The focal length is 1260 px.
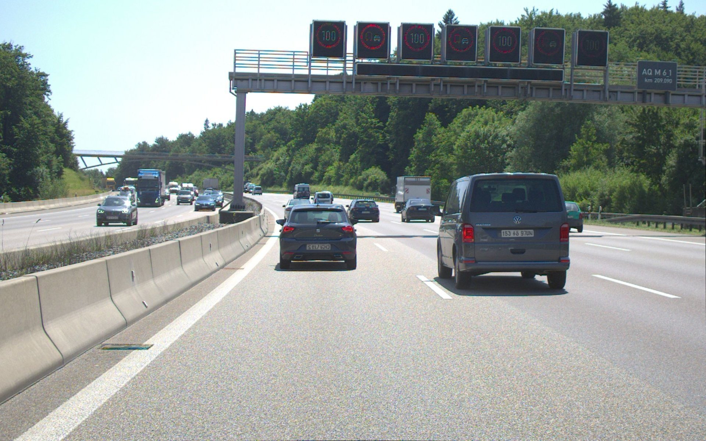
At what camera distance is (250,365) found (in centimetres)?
1160

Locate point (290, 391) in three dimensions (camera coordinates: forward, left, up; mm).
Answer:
(10038, 480, -1391)

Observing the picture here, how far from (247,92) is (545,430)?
47.4 metres

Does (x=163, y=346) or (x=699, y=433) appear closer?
(x=699, y=433)

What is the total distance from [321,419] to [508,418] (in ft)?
4.33

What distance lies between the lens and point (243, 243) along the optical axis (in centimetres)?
3306

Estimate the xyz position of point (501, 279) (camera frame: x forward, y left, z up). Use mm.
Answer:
(20445, -2445, -1019)

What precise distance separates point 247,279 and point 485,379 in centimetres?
1324

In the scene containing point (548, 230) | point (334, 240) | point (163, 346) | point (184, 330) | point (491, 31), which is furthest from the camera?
point (491, 31)

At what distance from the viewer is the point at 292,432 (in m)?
8.26

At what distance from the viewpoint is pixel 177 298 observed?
60.9ft

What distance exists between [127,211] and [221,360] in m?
57.4

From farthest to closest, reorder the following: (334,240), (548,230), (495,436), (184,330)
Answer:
(334,240), (548,230), (184,330), (495,436)

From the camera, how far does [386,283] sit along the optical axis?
22.7 m

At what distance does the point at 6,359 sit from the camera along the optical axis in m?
9.70

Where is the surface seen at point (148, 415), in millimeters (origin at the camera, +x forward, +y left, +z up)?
(8983, 1440, -1413)

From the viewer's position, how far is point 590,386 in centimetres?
1044

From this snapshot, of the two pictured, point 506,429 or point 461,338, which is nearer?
point 506,429

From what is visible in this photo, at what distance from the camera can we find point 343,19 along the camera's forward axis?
5394 centimetres

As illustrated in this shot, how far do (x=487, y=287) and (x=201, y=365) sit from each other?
9.02m

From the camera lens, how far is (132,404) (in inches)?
372

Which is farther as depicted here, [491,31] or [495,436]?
[491,31]

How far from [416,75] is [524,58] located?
15.4 feet
